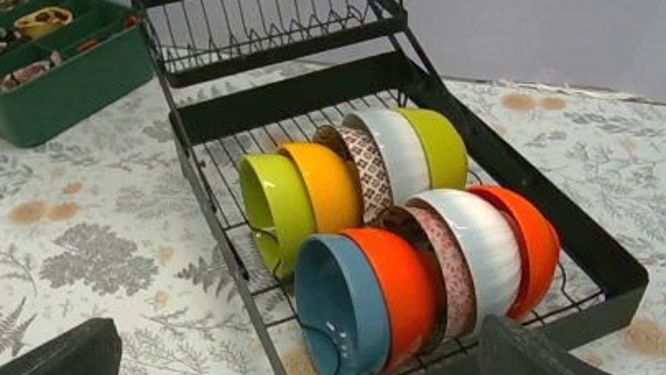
Prompt: Quick one: lateral offset from the jaws to the blue bowl seen at <333, 337>?
[A] 2.4 centimetres right
[B] 2.4 centimetres left
Response: [A] 2.4 centimetres right

Prompt: How much farther forward along the tool axis is the white bowl seen at <484, 232> than the fingertips?
[A] 21.7 centimetres
[B] 10.2 centimetres
[C] 46.4 centimetres
Response: [A] 21.7 centimetres

Prompt: How far ahead of your fingertips is the orange bowl seen at <538, 239>, counting only the way the gripper faces?
[A] 22.6 centimetres
[B] 10.9 centimetres
[C] 97.2 centimetres
[D] 46.9 centimetres
Response: [A] 22.6 centimetres

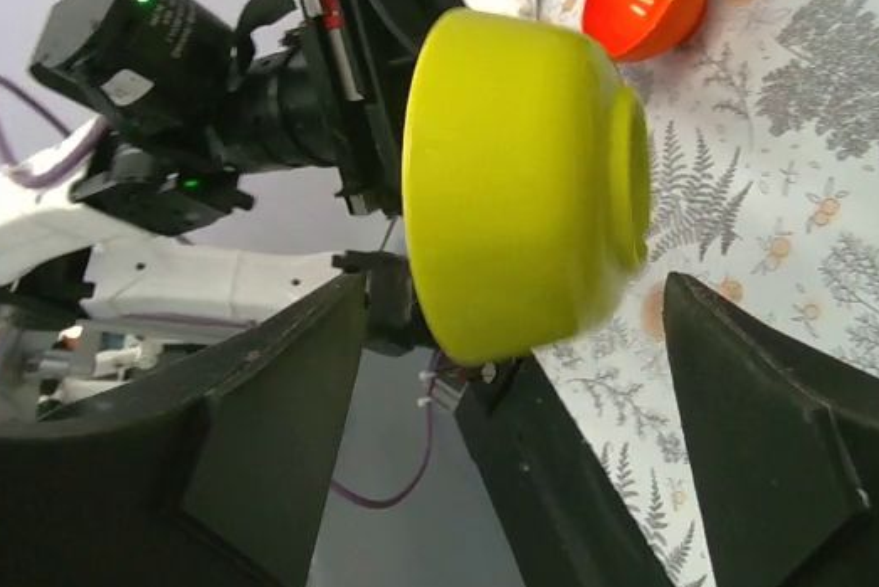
Prompt: How much farther forward along the tool axis is the yellow-green bowl seen at <525, 132> than the fingertips?
[A] 3.5 centimetres
[B] 2.2 centimetres
Response: [A] 3.5 centimetres

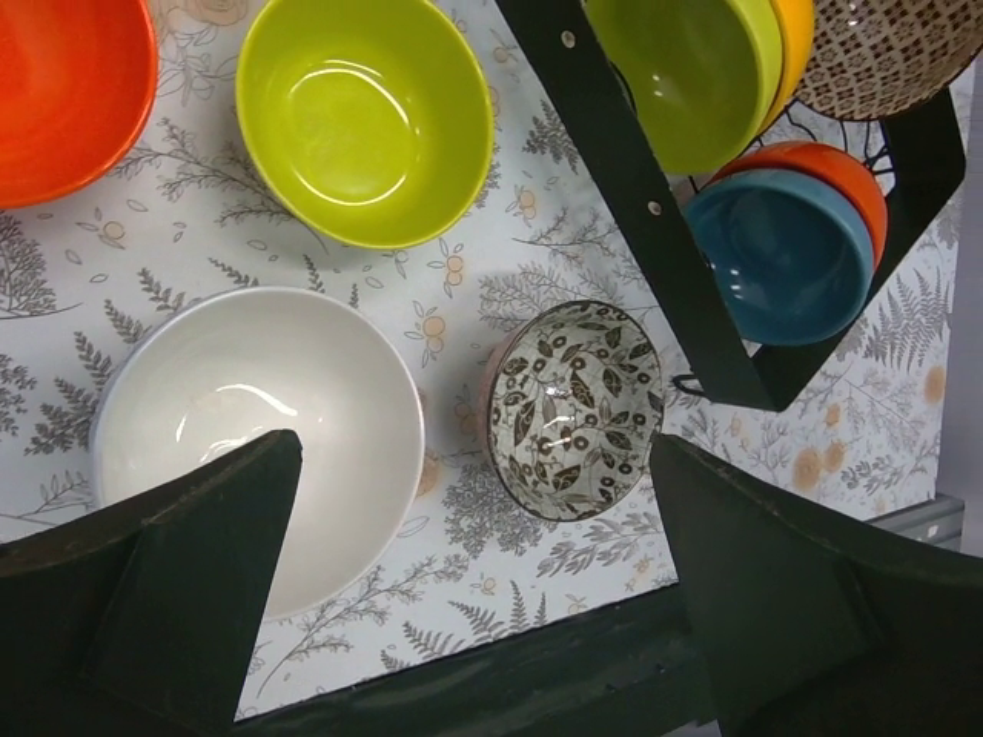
Prompt: How much farther forward along the tool axis is the leaf-print bowl seen at <572, 390> than the fingertips?
[A] 3.9 centimetres
[B] 14.4 centimetres
[C] 2.1 centimetres
[D] 7.5 centimetres
Response: [B] 14.4 centimetres

